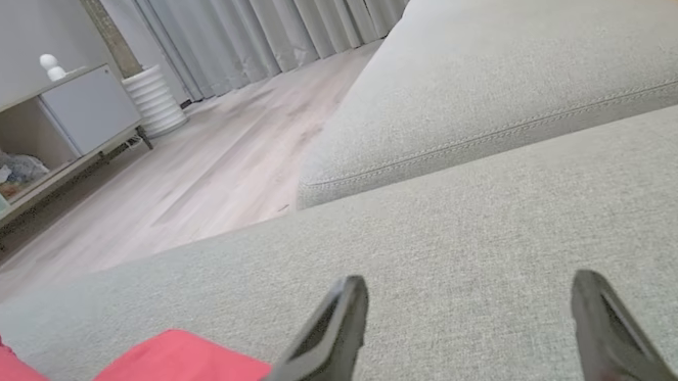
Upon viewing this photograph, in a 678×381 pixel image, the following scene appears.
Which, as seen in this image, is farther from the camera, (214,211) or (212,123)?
(212,123)

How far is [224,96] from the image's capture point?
13.062ft

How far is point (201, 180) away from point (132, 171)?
82.4cm

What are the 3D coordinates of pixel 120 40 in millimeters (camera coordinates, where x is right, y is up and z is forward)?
(-1232, 856, 3407)

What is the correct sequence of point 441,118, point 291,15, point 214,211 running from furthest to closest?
point 291,15
point 214,211
point 441,118

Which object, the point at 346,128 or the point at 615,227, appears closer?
the point at 615,227

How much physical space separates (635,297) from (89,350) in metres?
0.320

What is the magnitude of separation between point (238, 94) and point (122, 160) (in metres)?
0.921

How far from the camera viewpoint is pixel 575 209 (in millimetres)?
248

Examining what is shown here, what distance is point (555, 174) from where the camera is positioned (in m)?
0.295

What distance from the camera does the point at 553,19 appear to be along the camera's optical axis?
704mm

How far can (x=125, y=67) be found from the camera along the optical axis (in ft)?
11.270

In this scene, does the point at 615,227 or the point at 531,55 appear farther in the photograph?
the point at 531,55

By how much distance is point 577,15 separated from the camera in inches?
26.94

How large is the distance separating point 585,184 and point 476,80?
14.03 inches

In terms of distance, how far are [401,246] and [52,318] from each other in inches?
11.50

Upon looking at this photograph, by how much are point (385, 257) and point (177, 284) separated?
0.558 feet

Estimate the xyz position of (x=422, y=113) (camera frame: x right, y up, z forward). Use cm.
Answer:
(9.7, 8.9, 59.5)

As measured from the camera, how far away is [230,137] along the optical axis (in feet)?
8.837

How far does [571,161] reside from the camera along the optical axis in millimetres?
305

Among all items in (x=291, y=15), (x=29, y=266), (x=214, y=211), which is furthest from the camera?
(x=291, y=15)

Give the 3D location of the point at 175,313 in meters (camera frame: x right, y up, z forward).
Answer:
(-0.100, -0.077, 0.339)

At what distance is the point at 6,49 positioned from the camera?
299.4cm
